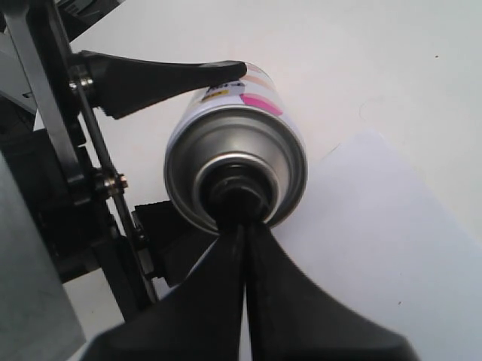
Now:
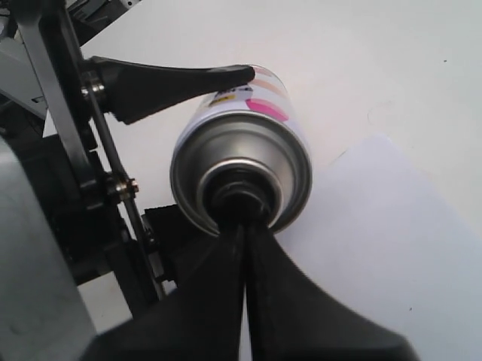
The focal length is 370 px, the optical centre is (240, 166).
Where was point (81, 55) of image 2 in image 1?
[70, 49]
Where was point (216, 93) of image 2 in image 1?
[208, 88]
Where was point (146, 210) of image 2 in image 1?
[136, 207]
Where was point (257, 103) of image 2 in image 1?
[251, 98]
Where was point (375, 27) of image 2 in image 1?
[368, 23]
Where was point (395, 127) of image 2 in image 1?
[388, 123]
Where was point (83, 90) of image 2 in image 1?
[71, 84]
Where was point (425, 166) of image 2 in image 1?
[417, 162]
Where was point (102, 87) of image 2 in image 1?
[90, 81]
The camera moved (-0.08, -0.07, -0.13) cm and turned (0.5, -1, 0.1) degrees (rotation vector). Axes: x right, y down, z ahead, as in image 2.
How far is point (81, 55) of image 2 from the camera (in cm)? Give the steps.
In image 1: (70, 49)
Lens distortion: small
Without the rotation = (70, 49) rotated by (-0.5, 1, -0.1) degrees = (78, 54)
Disparity in x = 78 - 81 = -3 px, too small to triangulate
Depth ≈ 15.5 cm
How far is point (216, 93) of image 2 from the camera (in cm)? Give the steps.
In image 1: (208, 88)
Lens distortion: small
Without the rotation = (208, 88) rotated by (-0.5, 1, -0.1) degrees = (214, 92)
Disparity in x = 214 - 216 = -2 px, too small to triangulate
Depth ≈ 16.9 cm
